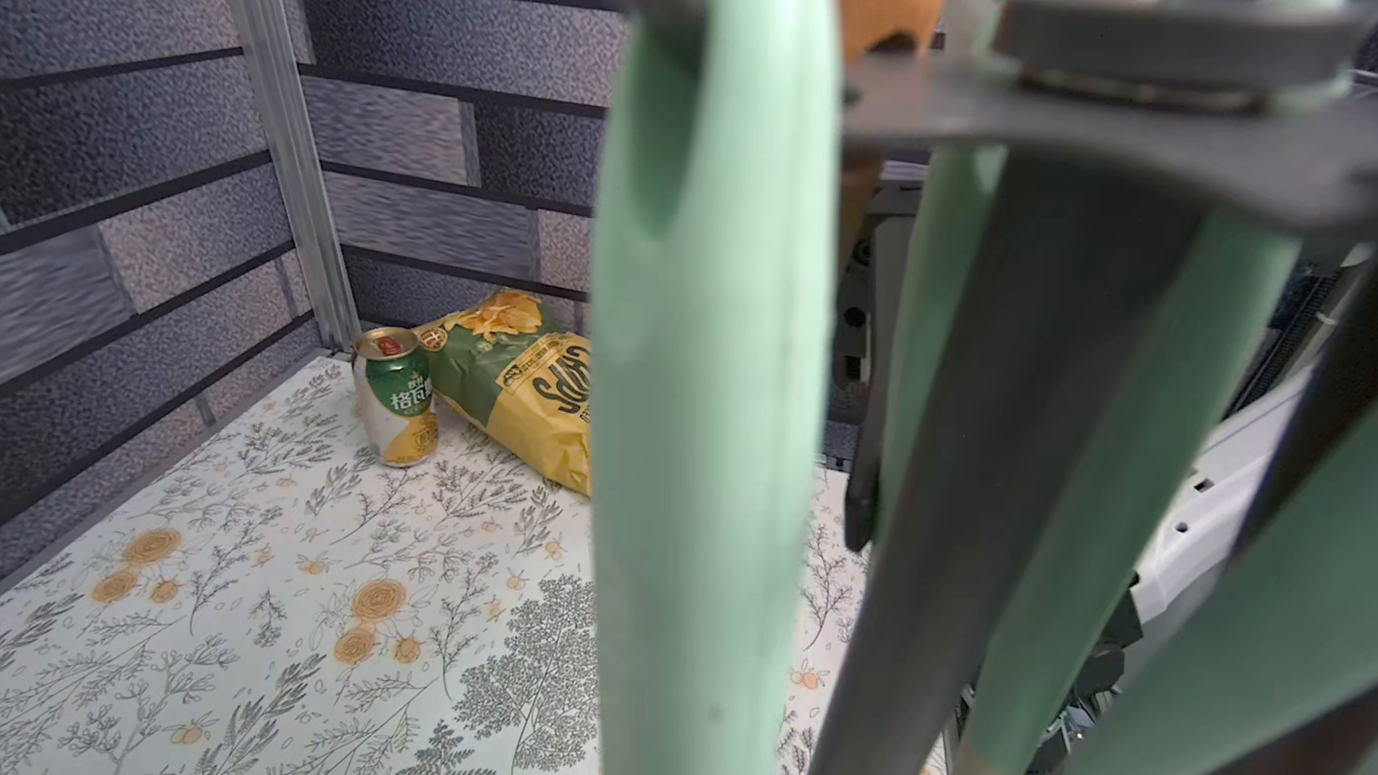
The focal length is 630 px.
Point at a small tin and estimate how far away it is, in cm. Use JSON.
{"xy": [398, 415], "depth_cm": 57.8}
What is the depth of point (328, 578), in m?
0.511
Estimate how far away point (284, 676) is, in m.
0.442
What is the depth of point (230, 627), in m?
0.470
